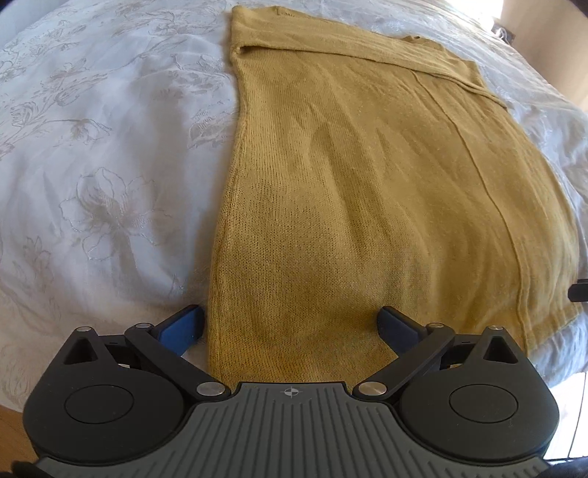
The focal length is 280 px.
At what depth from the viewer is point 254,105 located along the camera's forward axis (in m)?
0.17

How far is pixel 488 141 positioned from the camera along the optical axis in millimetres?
217

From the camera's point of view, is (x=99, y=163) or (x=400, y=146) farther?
(x=400, y=146)

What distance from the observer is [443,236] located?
0.16 m

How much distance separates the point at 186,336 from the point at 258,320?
0.111ft

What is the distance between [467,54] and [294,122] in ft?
1.83

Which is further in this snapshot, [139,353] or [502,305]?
[502,305]

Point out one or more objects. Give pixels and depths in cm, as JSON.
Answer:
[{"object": "mustard-yellow knit garment", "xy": [367, 191], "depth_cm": 15.7}, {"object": "white bedspread", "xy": [92, 165], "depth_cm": 13.8}]

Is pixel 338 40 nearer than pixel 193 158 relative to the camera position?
No

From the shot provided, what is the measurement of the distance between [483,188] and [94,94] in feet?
1.14

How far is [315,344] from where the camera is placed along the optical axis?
127 mm

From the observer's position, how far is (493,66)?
41.9cm

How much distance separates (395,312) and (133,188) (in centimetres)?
15.6

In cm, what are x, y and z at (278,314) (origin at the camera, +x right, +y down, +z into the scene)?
(-0.7, 3.1, 12.6)

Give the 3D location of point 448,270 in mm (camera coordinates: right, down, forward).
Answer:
(97, 14, 150)

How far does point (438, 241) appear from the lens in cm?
15.4

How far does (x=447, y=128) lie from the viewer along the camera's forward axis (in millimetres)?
207

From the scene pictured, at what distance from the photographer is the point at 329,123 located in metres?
0.18
